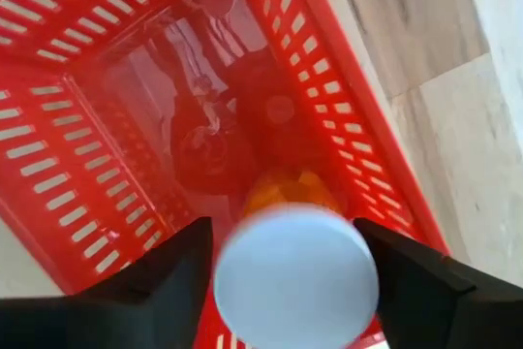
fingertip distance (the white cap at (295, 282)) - 26 millimetres
